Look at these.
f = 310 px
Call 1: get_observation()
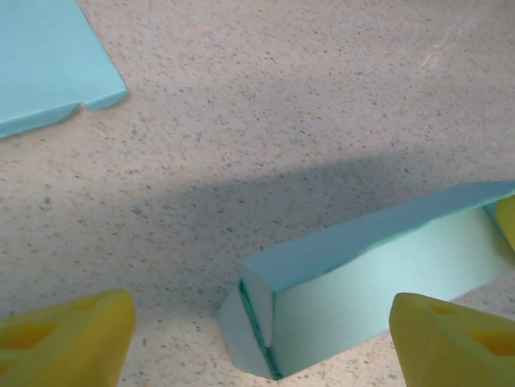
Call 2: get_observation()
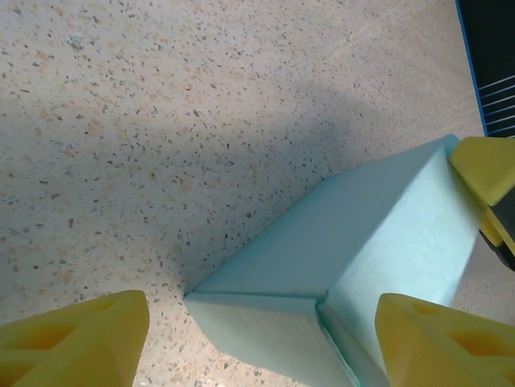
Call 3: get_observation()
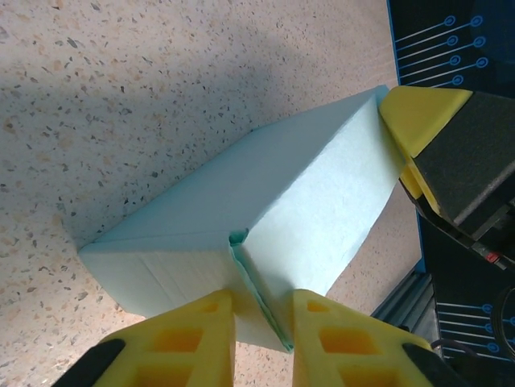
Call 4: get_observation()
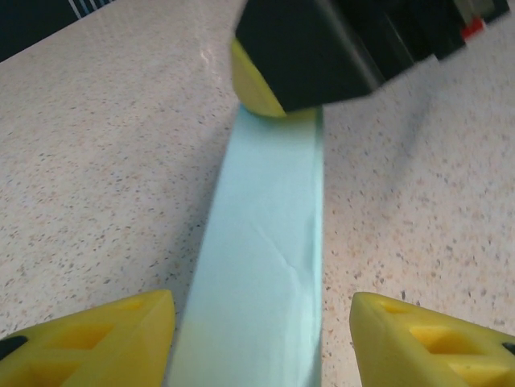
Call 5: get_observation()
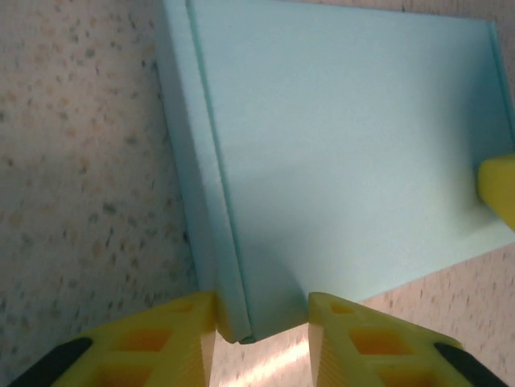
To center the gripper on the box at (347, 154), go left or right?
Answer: Compared with the jaws, the box at (347, 154) is off to the right.
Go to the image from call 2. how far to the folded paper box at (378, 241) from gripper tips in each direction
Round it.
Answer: My fingers reach the folded paper box at (378, 241) once I move 4 centimetres to the right, 0 centimetres up and 3 centimetres forward.
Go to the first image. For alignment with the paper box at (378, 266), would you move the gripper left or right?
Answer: With the gripper as reference, the paper box at (378, 266) sits to the right.
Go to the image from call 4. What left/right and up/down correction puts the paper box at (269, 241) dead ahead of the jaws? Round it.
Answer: Depth aside, aligning with the paper box at (269, 241) needs a move of 0 centimetres to the right and 1 centimetre up.
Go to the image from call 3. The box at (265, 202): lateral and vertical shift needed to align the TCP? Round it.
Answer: Centering the claw on the box at (265, 202) means moving it 0 centimetres to the right and 3 centimetres up.
